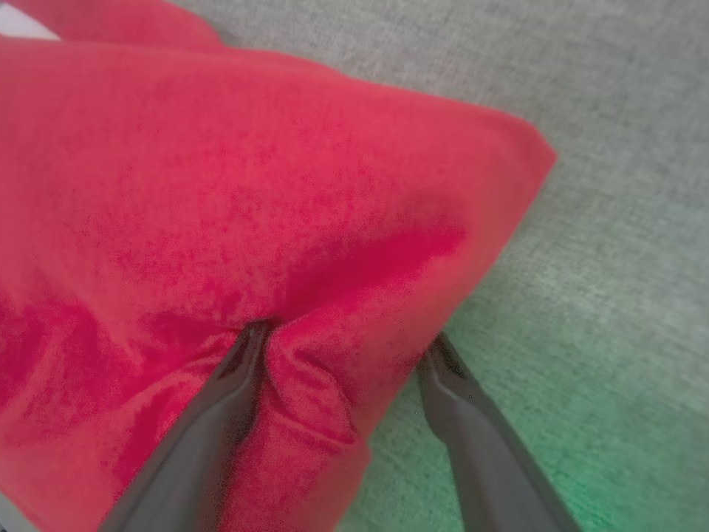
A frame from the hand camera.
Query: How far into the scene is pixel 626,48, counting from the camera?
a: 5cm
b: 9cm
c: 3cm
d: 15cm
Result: b
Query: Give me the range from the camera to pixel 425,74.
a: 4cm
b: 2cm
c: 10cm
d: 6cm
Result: c
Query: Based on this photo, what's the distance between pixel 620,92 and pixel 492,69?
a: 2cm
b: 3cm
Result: b
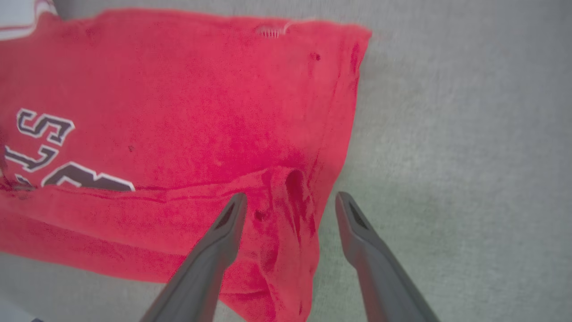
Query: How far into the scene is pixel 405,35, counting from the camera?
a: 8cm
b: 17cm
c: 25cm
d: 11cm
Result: b
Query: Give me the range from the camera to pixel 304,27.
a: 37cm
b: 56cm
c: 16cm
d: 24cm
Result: c
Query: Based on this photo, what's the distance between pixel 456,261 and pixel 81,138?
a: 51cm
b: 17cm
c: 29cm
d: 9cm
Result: c
